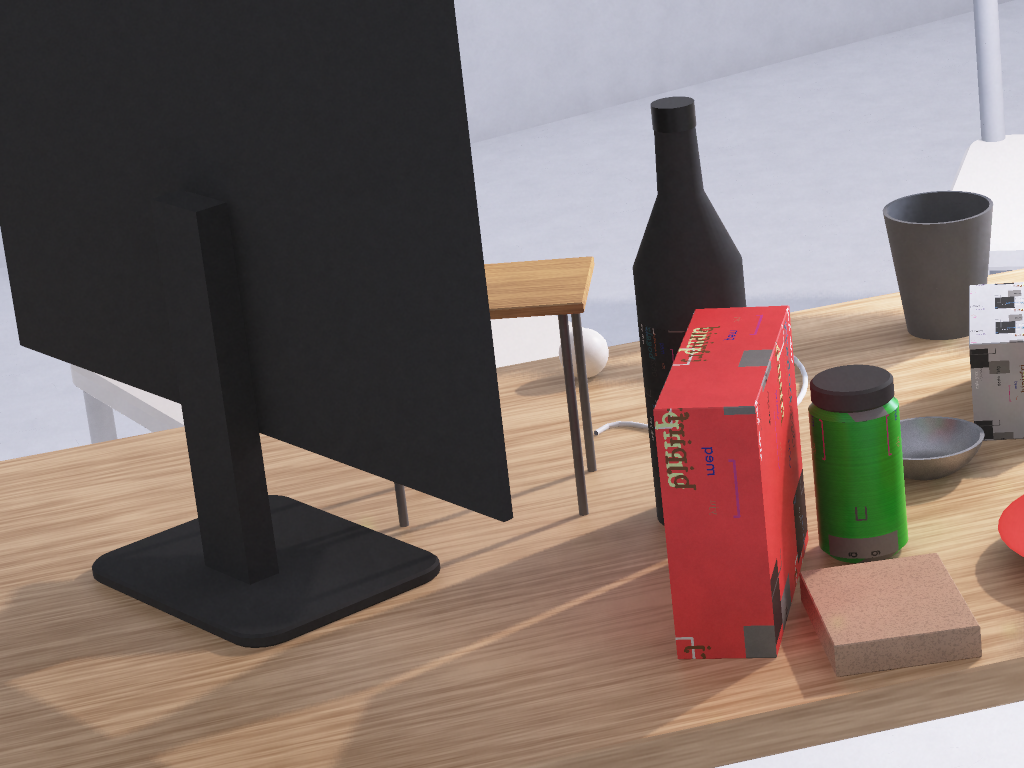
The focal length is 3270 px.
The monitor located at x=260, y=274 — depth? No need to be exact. About 2.2m.
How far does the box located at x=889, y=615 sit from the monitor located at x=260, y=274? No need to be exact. About 0.5m.
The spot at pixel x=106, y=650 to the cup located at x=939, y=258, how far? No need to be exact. About 0.8m.
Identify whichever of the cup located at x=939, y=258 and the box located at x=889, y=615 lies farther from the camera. The cup.
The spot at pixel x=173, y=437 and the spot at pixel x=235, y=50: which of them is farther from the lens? The spot at pixel x=173, y=437.
